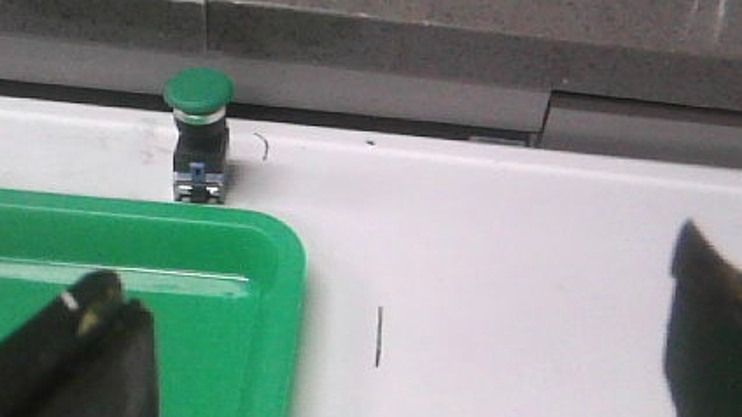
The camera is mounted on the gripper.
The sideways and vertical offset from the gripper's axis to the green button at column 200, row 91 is 0.110 m to the left and 0.099 m down.
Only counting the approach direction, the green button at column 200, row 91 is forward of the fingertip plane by 0.353 m.
